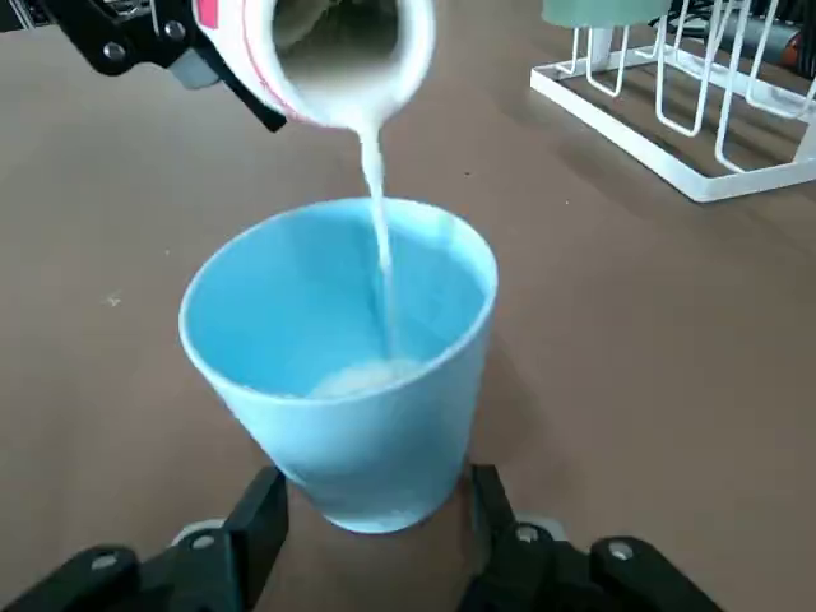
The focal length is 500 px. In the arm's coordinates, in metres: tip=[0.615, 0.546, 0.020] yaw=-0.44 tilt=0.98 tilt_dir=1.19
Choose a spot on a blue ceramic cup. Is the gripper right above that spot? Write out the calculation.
Blue ceramic cup: pixel (342, 364)
Going straight down, the gripper lands at: (388, 502)
Gap right in the image ≈ -0.014 m
Gap up in the image ≈ 0.037 m
Image right, in the arm's axes = (cos(yaw), sin(yaw)) = (cos(-0.44), sin(-0.44)) = (0.905, -0.426)
Image up, in the arm's axes = (-sin(yaw), cos(yaw)) = (0.426, 0.905)
Move = gap right × image right + gap up × image up = -0.014 × (0.905, -0.426) + 0.037 × (0.426, 0.905) = (0.003, 0.039) m
Goal = tip + move = (0.615, 0.546) + (0.003, 0.039) = (0.618, 0.585) m
Length of the move = √(0.003² + 0.039²) = 0.039 m
Lined up (within 0.02 m)? 0.039 ≥ 0.02, so no
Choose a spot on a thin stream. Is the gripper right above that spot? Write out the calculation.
Thin stream: pixel (383, 240)
Going straight down, the gripper lands at: (388, 502)
Gap right in the image ≈ 0.008 m
Gap up in the image ≈ 0.036 m
Image right, in the arm's axes = (cos(yaw), sin(yaw)) = (cos(-0.44), sin(-0.44)) = (0.905, -0.426)
Image up, in the arm's axes = (-sin(yaw), cos(yaw)) = (0.426, 0.905)
Move = gap right × image right + gap up × image up = 0.008 × (0.905, -0.426) + 0.036 × (0.426, 0.905) = (0.023, 0.029) m
Goal = tip + move = (0.615, 0.546) + (0.023, 0.029) = (0.638, 0.575) m
Length of the move = √(0.023² + 0.029²) = 0.037 m
Lined up (within 0.02 m)? 0.037 ≥ 0.02, so no
